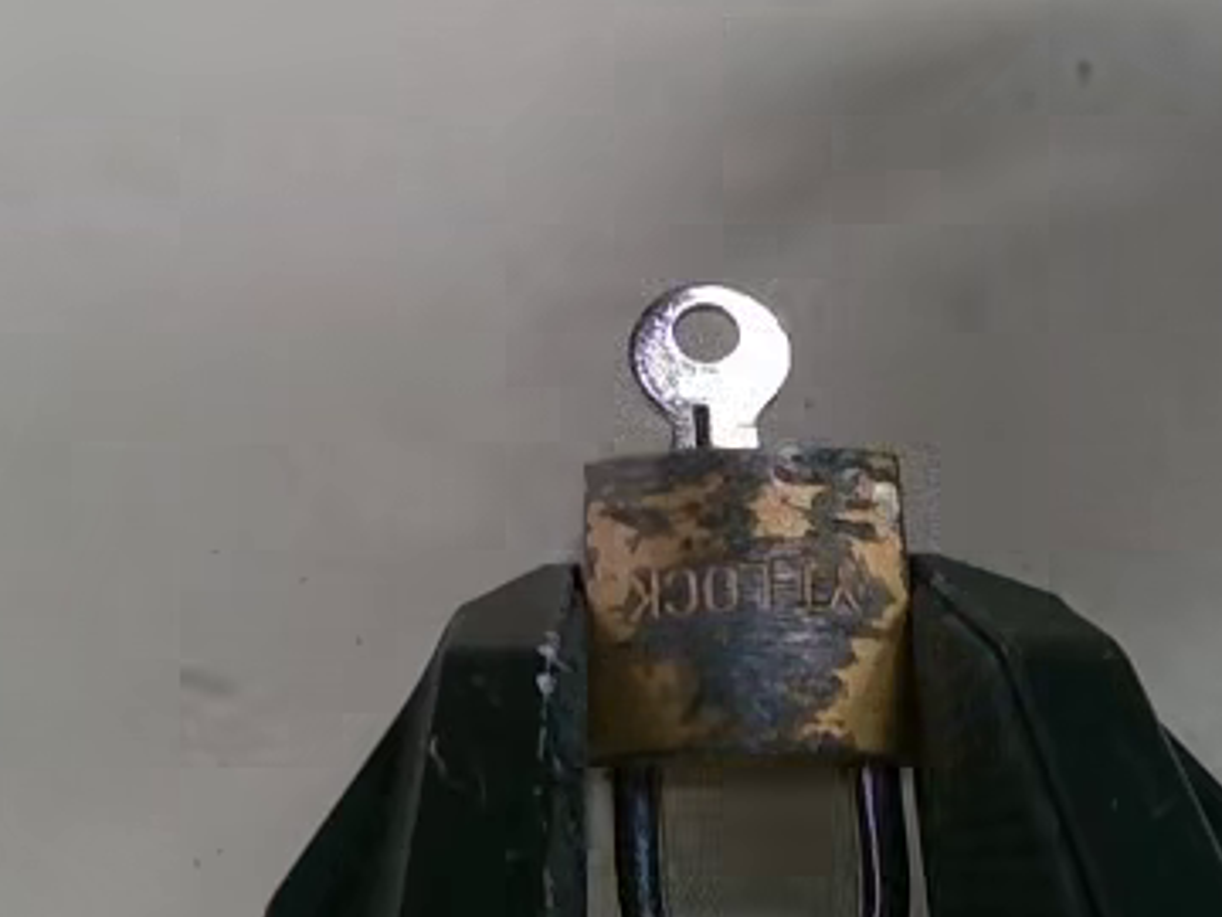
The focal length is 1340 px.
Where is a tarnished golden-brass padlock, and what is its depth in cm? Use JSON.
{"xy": [748, 589], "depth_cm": 9.2}
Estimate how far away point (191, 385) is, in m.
0.13
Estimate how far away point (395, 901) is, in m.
0.07
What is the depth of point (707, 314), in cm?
10.5
